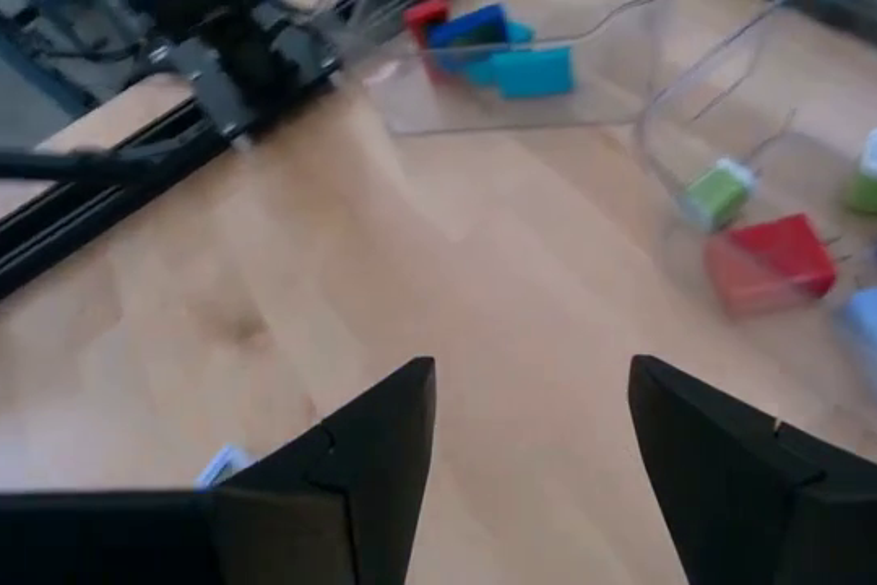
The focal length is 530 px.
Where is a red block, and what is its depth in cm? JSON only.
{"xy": [768, 259], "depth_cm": 29.7}
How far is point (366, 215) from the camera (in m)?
0.41
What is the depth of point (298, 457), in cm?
6.5
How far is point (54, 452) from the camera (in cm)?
37.0
